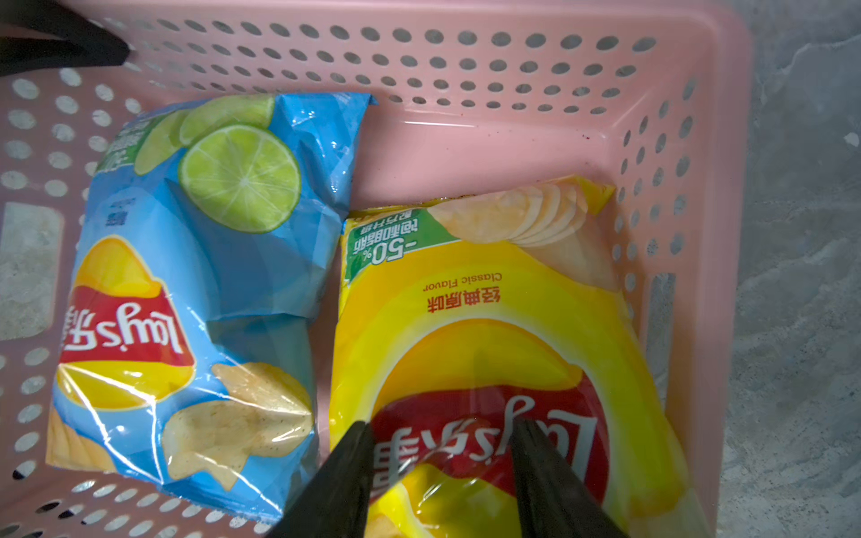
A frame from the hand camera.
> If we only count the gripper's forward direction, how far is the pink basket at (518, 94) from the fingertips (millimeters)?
123 millimeters.
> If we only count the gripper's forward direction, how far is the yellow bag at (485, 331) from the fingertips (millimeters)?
23 millimeters.
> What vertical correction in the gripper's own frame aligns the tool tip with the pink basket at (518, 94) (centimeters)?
Up 9.2 centimeters.
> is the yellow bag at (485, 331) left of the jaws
No.
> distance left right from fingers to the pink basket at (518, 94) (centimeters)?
Right 4.2 centimeters.
